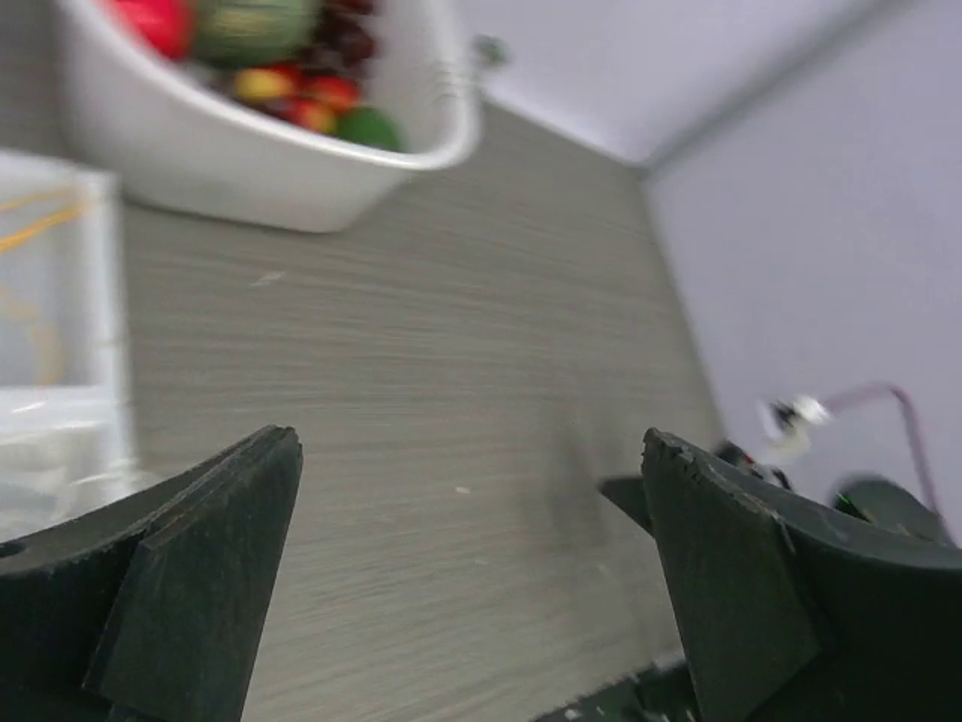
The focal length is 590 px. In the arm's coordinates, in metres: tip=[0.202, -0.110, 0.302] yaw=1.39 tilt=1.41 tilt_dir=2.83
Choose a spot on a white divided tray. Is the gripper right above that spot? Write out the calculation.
White divided tray: pixel (65, 405)
Going straight down, the gripper lands at: (169, 577)
Error right in the image ≈ -0.080 m
Error up in the image ≈ 0.063 m
Image right, in the arm's axes = (cos(yaw), sin(yaw)) = (cos(1.39), sin(1.39)) = (0.180, 0.984)
Image up, in the arm's axes = (-sin(yaw), cos(yaw)) = (-0.984, 0.180)
Move = error right × image right + error up × image up = -0.080 × (0.180, 0.984) + 0.063 × (-0.984, 0.180) = (-0.076, -0.067) m
Target = tip + move = (0.202, -0.110) + (-0.076, -0.067) = (0.126, -0.177) m
Length of the move = √((-0.076)² + (-0.067)²) = 0.101 m
Lined up (within 0.02 m)? 0.101 ≥ 0.02, so no
